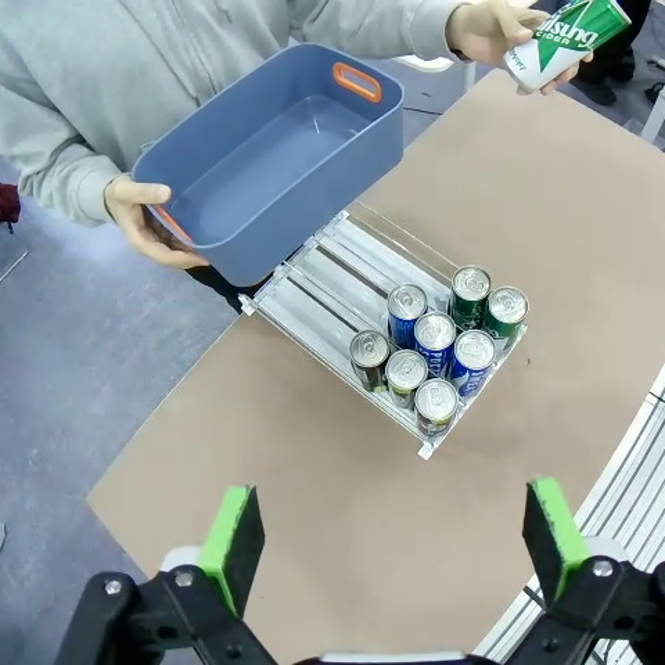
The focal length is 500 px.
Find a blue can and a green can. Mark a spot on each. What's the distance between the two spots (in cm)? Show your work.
Blue can: at (434, 331), depth: about 60.7 cm
Green can: at (470, 284), depth: about 63.0 cm
Offset across the image: about 7.7 cm
Depth offset = 63.0 - 60.7 = 2.3 cm
Straight-line distance = sqrt(offset across the image^2 + depth offset^2) = sqrt(7.7^2 + 2.3^2) = 8.0 cm
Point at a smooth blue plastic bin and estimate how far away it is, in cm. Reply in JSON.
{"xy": [298, 137], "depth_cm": 64.6}
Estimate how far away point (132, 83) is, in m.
0.532
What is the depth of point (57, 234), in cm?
196.8
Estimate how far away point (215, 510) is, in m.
0.669
